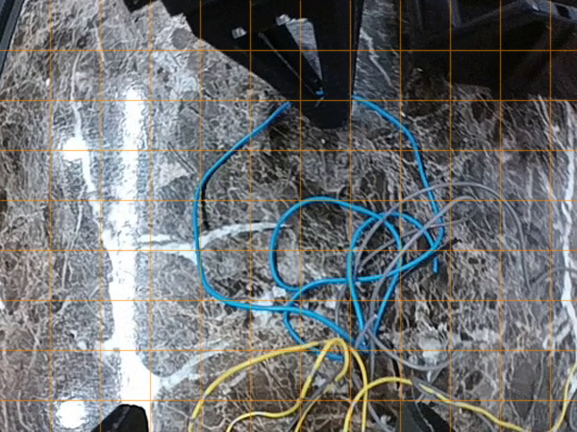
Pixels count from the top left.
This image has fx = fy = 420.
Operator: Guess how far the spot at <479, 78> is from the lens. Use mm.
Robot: 204 mm
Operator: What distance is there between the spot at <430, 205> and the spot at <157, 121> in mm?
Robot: 146 mm
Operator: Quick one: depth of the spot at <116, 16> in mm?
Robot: 227 mm
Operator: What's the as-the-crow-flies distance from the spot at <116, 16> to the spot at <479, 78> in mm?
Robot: 220 mm
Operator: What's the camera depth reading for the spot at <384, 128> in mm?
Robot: 207 mm
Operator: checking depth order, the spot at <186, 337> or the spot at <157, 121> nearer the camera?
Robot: the spot at <186, 337>
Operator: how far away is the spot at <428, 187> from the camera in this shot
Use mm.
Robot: 197 mm
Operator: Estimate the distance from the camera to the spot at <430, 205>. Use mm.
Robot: 197 mm
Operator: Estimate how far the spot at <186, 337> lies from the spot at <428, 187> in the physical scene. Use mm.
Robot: 136 mm
